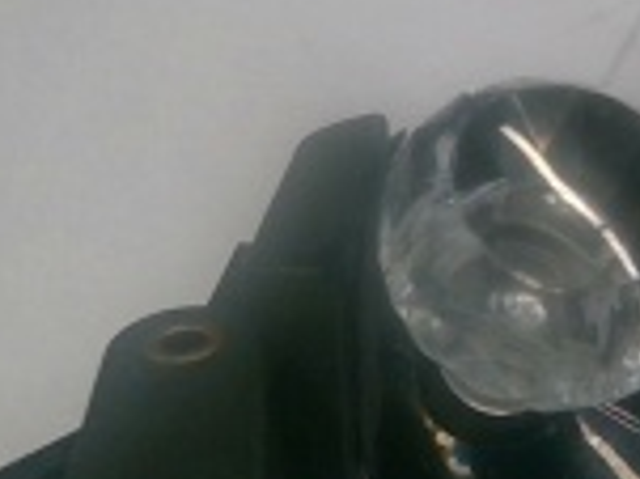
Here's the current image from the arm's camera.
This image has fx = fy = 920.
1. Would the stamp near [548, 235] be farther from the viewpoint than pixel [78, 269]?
no
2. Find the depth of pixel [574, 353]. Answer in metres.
Somewhere near 0.081 metres.
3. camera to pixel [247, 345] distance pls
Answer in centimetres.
It's 7.4 centimetres away.
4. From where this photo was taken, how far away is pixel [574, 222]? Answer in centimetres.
Maybe 8.2 centimetres.
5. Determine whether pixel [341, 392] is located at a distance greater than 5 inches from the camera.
no
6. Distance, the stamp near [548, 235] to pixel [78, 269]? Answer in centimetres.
Around 15.8 centimetres.
